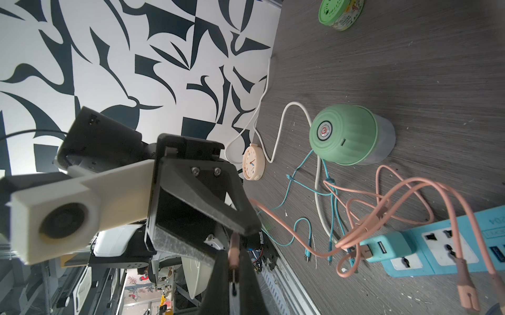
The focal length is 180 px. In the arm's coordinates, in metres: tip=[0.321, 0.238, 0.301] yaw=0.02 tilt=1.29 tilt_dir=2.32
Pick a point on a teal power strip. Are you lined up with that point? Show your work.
Teal power strip: at (428, 239)
Spot straight below the gripper: (475, 243)
Gap right in the picture: about -0.026 m
Gap up in the picture: about 0.004 m
Picture right, in the arm's axes = (cos(yaw), sin(yaw)) = (cos(0.02), sin(0.02)) = (1.000, 0.020)
Picture up, in the arm's axes = (-sin(yaw), cos(yaw)) = (-0.020, 1.000)
Move = gap right * picture right + gap up * picture up = -0.026 * (1.000, 0.020) + 0.004 * (-0.020, 1.000) = (-0.026, 0.003) m
New position = tip + move = (0.321, 0.238) + (-0.026, 0.003) = (0.295, 0.241) m
Length of the move = sqrt((-0.026)^2 + 0.003^2) = 0.026 m
Lined up (within 0.02 m)? 0.026 >= 0.02, so no
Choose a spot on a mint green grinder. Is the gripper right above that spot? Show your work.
Mint green grinder: at (351, 136)
Spot straight below the gripper: (475, 243)
Gap right in the picture: about -0.044 m
Gap up in the picture: about 0.124 m
Picture right, in the arm's axes = (cos(yaw), sin(yaw)) = (cos(0.02), sin(0.02)) = (1.000, 0.020)
Picture up, in the arm's axes = (-sin(yaw), cos(yaw)) = (-0.020, 1.000)
Move = gap right * picture right + gap up * picture up = -0.044 * (1.000, 0.020) + 0.124 * (-0.020, 1.000) = (-0.046, 0.123) m
New position = tip + move = (0.321, 0.238) + (-0.046, 0.123) = (0.275, 0.361) m
Length of the move = sqrt((-0.046)^2 + 0.123^2) = 0.131 m
Lined up (within 0.02 m)? 0.131 >= 0.02, so no
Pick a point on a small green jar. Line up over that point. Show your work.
Small green jar: at (339, 12)
Spot straight below the gripper: (475, 243)
Gap right in the picture: about -0.046 m
Gap up in the picture: about 0.377 m
Picture right, in the arm's axes = (cos(yaw), sin(yaw)) = (cos(0.02), sin(0.02)) = (1.000, 0.020)
Picture up, in the arm's axes = (-sin(yaw), cos(yaw)) = (-0.020, 1.000)
Move = gap right * picture right + gap up * picture up = -0.046 * (1.000, 0.020) + 0.377 * (-0.020, 1.000) = (-0.054, 0.376) m
New position = tip + move = (0.321, 0.238) + (-0.054, 0.376) = (0.267, 0.614) m
Length of the move = sqrt((-0.054)^2 + 0.376^2) = 0.380 m
Lined up before the move (within 0.02 m)? 0.380 >= 0.02, so no
